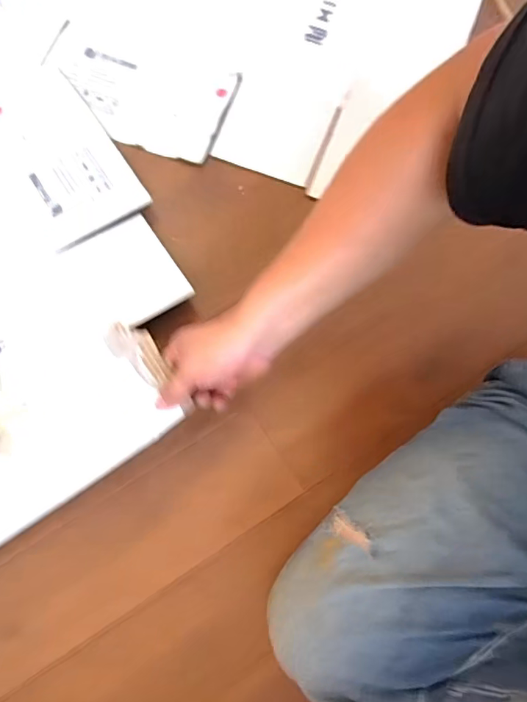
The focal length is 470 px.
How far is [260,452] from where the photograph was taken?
1.816 ft

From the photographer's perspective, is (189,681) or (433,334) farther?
(433,334)

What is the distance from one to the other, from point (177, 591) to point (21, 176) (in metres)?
0.56

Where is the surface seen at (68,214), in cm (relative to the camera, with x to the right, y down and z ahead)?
(-24.8, -16.5, 64.0)

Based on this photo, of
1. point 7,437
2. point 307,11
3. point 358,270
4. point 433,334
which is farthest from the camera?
point 307,11

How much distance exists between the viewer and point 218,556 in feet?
1.67

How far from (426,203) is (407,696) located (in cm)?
39.7

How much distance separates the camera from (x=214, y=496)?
53.7 centimetres

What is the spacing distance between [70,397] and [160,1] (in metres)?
0.63

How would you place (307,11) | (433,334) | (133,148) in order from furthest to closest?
(307,11)
(133,148)
(433,334)

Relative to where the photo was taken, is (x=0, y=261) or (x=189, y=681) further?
(x=0, y=261)

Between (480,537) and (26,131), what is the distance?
0.74 meters

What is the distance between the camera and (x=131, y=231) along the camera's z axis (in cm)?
63.2

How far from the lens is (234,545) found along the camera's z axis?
0.52 m

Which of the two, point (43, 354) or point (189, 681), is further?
point (43, 354)

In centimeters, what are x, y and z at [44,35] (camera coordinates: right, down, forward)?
(-30.8, -42.8, 75.3)

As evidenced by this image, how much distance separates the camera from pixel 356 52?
771 millimetres

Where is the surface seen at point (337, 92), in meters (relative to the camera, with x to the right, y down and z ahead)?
(0.104, -0.350, 0.748)

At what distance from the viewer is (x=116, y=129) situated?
2.344 ft

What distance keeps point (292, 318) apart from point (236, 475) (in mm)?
212

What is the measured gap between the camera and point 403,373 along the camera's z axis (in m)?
0.60

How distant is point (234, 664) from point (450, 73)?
1.837 ft

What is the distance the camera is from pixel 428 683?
0.34 meters
